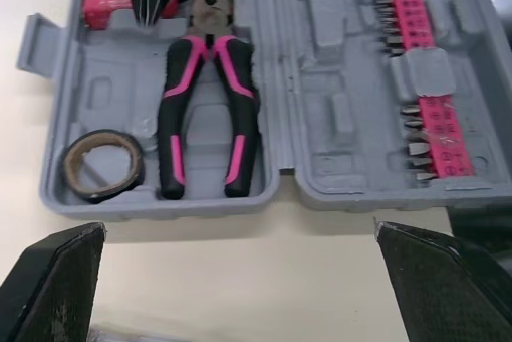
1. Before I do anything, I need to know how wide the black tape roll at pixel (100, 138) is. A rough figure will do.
42 millimetres
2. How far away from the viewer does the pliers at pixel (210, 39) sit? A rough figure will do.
233 millimetres
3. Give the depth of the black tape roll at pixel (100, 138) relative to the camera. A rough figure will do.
216 millimetres
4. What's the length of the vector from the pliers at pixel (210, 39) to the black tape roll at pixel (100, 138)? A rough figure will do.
87 millimetres
